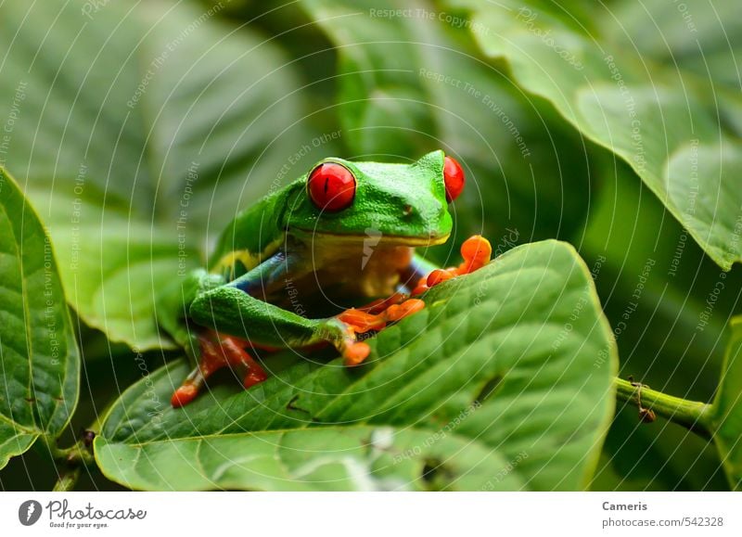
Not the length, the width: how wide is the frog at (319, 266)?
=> 2.3 cm.
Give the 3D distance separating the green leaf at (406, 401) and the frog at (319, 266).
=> 2.6 cm.
